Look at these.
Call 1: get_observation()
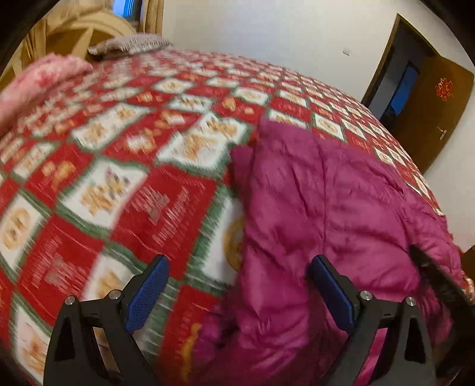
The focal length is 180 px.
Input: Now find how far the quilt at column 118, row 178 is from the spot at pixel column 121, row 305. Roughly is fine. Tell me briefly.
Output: approx 14 centimeters
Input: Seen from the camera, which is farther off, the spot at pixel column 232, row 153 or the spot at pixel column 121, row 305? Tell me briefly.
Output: My answer is the spot at pixel column 232, row 153.
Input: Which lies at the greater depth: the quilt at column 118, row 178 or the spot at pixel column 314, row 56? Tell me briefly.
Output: That's the spot at pixel column 314, row 56.
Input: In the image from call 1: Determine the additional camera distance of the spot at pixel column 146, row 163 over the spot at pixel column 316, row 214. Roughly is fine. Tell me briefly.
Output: 5 centimeters, approximately.
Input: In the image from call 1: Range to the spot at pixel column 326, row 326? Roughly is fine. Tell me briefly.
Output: Depth: 8 centimeters.
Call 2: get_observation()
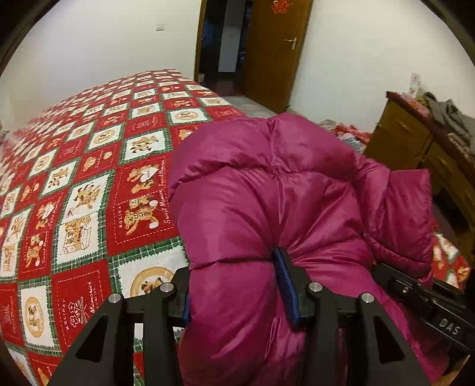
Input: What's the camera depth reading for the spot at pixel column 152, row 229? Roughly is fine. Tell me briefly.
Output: Around 19 centimeters.
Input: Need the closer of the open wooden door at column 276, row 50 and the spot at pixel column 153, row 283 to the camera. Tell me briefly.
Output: It's the spot at pixel column 153, row 283.
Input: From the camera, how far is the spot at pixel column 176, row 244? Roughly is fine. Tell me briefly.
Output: 19 centimeters from the camera.
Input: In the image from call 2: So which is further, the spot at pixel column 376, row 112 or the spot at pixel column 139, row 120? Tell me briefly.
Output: The spot at pixel column 376, row 112 is farther.
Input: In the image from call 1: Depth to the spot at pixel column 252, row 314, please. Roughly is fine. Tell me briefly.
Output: Somewhere near 8 centimeters.
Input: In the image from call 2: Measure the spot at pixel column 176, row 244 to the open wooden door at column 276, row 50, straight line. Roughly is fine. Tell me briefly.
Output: About 238 centimeters, straight-line.
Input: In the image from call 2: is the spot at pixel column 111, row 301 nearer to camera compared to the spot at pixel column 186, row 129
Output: yes
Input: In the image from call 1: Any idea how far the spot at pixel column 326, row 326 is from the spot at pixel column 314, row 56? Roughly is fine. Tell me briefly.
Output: Looks like 230 centimeters.
